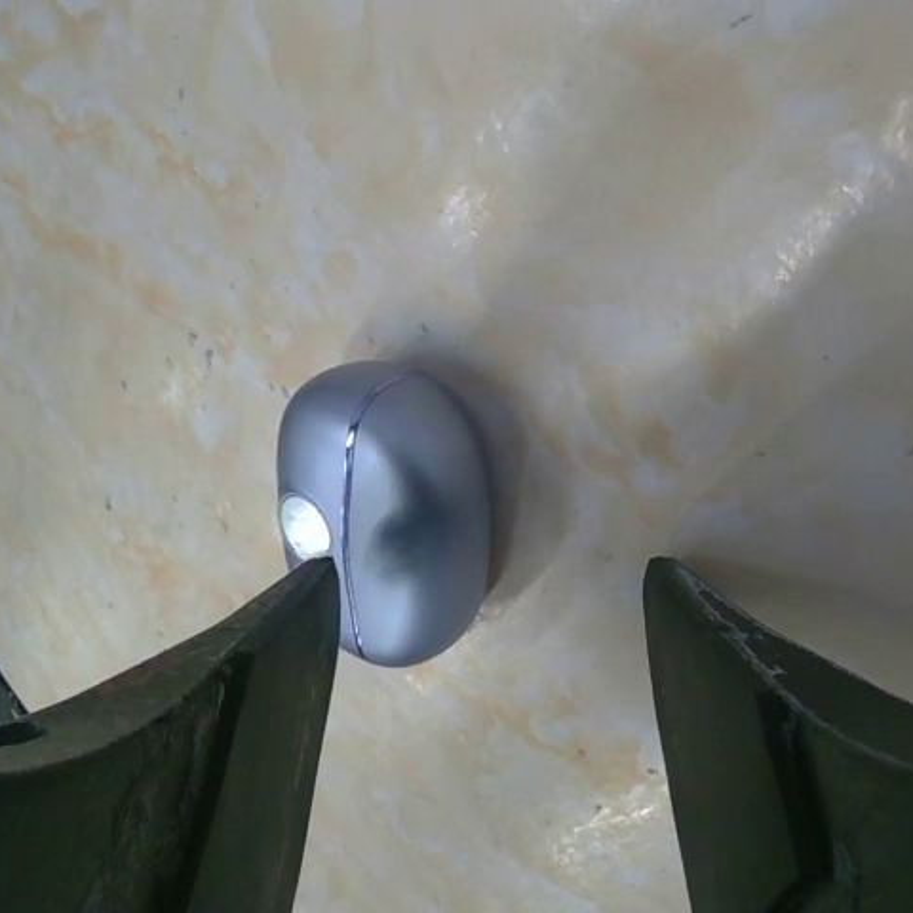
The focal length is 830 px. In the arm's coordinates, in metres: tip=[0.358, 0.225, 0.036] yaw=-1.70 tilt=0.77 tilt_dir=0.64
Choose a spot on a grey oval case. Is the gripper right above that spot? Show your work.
Grey oval case: at (388, 512)
Spot straight below the gripper: (549, 536)
Error right in the image: about -0.018 m
Error up in the image: about 0.011 m
Image right, in the arm's axes = (cos(yaw), sin(yaw)) = (cos(-1.70), sin(-1.70)) = (-0.129, -0.992)
Image up, in the arm's axes = (-sin(yaw), cos(yaw)) = (0.992, -0.129)
Move = error right * image right + error up * image up = -0.018 * (-0.129, -0.992) + 0.011 * (0.992, -0.129) = (0.013, 0.016) m
Target = tip + move = (0.358, 0.225) + (0.013, 0.016) = (0.371, 0.241) m
Distance to move = sqrt(0.013^2 + 0.016^2) = 0.021 m
Lined up (within 0.02 m)? 0.021 >= 0.02, so no
